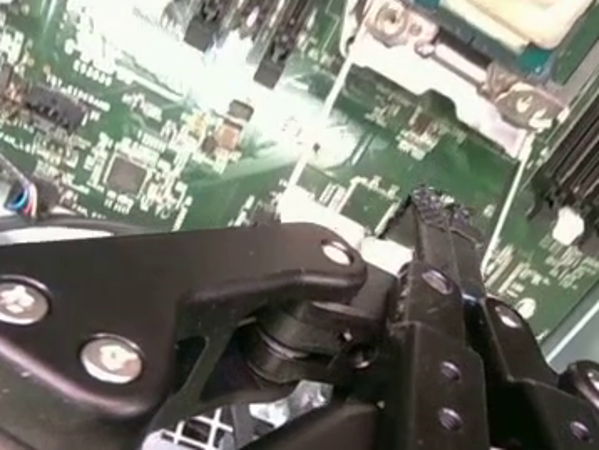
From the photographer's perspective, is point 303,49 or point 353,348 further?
point 303,49

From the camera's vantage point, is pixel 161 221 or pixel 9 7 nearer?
pixel 9 7

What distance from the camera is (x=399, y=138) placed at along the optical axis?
21.2 cm

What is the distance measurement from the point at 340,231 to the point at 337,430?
15.4 cm

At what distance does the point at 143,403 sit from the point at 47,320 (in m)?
0.014

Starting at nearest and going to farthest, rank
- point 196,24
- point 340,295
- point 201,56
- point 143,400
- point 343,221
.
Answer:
point 143,400
point 340,295
point 196,24
point 201,56
point 343,221

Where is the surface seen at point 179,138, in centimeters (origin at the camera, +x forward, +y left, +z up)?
(21.9, 3.7, 2.7)

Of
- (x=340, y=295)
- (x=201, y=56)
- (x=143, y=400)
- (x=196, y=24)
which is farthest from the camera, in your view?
(x=201, y=56)

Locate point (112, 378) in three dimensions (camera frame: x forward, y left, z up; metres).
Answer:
(0.069, 0.019, -0.016)

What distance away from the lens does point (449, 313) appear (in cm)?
11.4

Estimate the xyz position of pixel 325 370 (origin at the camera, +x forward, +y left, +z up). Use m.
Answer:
(0.111, -0.004, -0.025)

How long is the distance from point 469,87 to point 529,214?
4.6 cm

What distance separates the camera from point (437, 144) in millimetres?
212

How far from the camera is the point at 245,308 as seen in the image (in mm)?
98

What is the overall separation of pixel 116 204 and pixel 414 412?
17.5cm

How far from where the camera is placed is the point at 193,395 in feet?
0.319

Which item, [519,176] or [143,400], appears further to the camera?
[519,176]

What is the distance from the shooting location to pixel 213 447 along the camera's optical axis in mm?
198

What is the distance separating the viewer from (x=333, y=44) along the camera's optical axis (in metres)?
0.200

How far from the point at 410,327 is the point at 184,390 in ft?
0.112

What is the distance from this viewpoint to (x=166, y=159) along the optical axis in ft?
0.733

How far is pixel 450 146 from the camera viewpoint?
0.211 metres

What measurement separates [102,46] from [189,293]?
14.0cm
